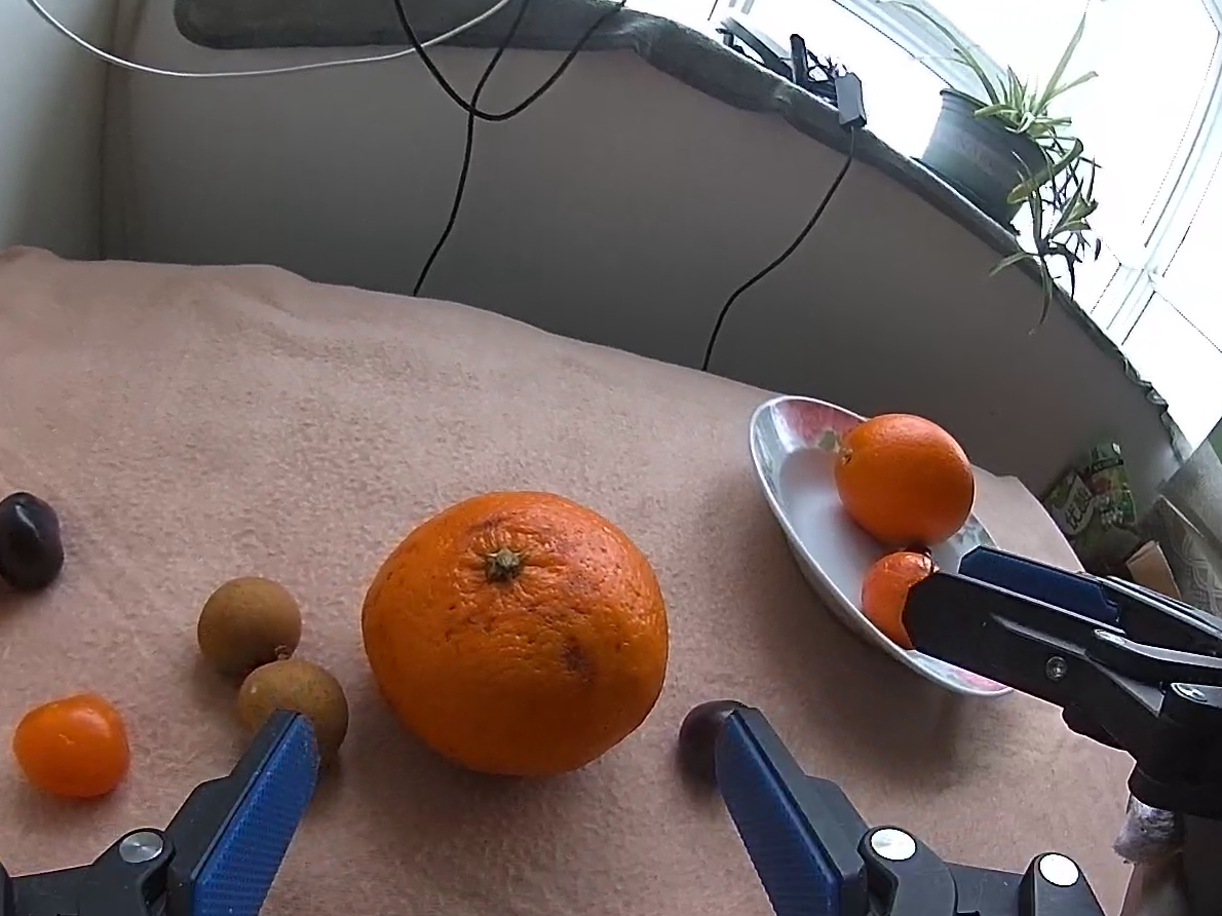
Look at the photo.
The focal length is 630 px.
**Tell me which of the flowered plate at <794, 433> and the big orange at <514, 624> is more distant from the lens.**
flowered plate

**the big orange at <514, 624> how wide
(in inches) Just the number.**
2.6

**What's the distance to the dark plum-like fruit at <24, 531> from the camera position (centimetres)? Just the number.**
13.4

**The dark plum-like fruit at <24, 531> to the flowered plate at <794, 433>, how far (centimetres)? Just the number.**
31.1

